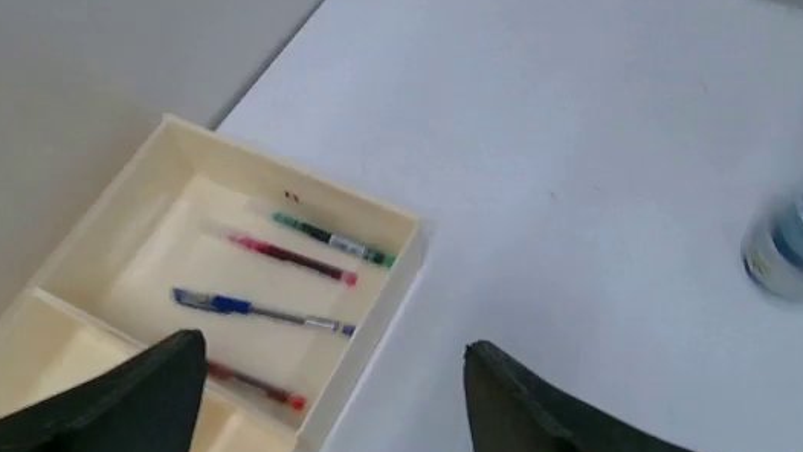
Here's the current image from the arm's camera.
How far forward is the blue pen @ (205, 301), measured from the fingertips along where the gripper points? 19.2 centimeters
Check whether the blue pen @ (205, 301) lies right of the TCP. no
